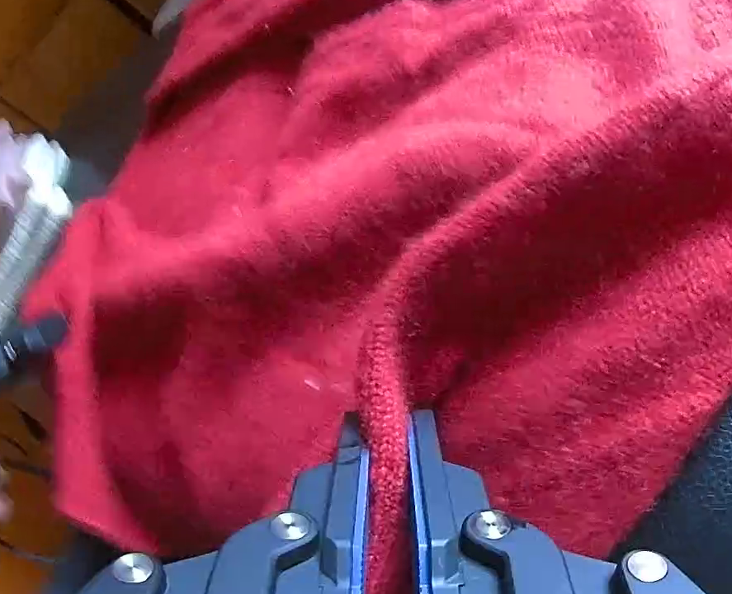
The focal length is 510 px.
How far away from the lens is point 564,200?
10.6 centimetres

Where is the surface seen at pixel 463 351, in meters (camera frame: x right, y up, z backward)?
(0.023, -0.013, -0.120)

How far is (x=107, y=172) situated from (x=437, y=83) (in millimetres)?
445

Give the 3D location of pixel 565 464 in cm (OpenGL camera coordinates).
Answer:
(4.5, -3.8, -10.4)

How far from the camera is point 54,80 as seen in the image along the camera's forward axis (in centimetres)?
103.3

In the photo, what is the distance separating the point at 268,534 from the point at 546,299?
81 mm

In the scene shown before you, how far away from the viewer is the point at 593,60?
0.457 ft

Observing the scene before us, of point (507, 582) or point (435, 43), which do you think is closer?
point (507, 582)

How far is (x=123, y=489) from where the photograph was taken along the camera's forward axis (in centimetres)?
18.5

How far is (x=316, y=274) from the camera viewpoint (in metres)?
0.156

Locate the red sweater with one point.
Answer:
[466, 142]

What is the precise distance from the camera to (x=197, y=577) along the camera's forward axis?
0.067m

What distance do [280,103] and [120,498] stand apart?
0.659 feet

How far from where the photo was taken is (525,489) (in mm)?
107

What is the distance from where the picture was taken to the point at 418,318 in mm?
117

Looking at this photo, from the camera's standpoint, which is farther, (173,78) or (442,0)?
(173,78)

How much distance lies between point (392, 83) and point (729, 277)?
0.479 ft

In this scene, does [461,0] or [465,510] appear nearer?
[465,510]
